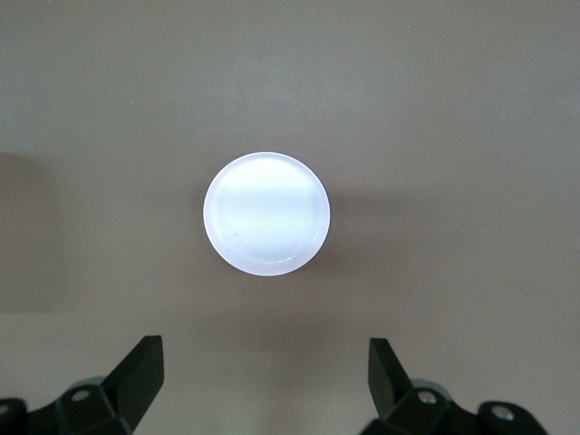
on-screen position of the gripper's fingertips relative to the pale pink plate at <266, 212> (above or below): Below.
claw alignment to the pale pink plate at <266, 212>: 1 inch left, then 1 inch up.
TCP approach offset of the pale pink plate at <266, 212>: 15 inches.
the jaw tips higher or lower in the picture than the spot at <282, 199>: Lower.
